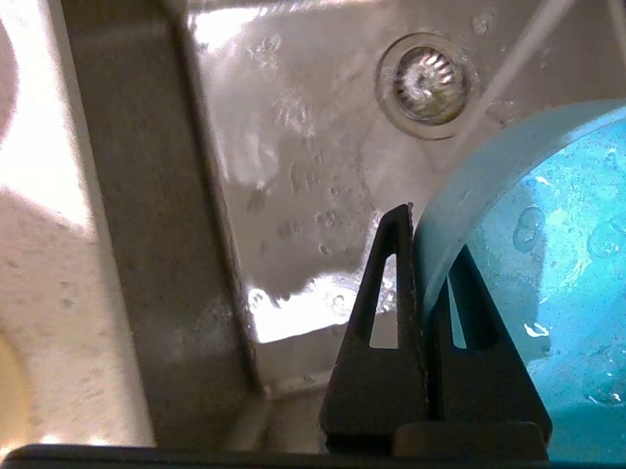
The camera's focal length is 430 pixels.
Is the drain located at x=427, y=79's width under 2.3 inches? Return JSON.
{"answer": false}
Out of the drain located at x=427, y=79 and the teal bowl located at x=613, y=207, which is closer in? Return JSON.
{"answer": "teal bowl"}
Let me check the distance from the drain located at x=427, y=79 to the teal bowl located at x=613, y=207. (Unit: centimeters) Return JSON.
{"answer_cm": 33.7}
